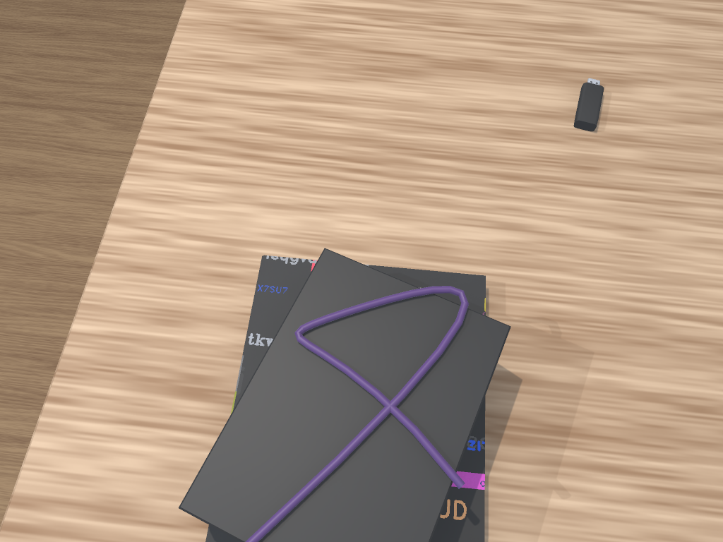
Question: Distance, the box at (333, 408) to the plug at (589, 105)?
Answer: Straight line: 26.4 cm.

Question: From where this photo was taken, how far away is the spot at (256, 441)?
Answer: About 23.7 cm from the camera.

Question: How far does the camera sit from the plug at (589, 105)?
Answer: I'd say 37.0 cm.

Question: Which sits in front relative to the camera, the spot at (452, 494) or the spot at (416, 284)?
Answer: Pretty sure it's the spot at (452, 494).

Question: Give me the range from the camera to the box at (333, 408).
Answer: 24.3 cm from the camera.

Question: Between the spot at (536, 308) and the spot at (253, 492), which is nearer the lens?
Answer: The spot at (253, 492) is closer to the camera.

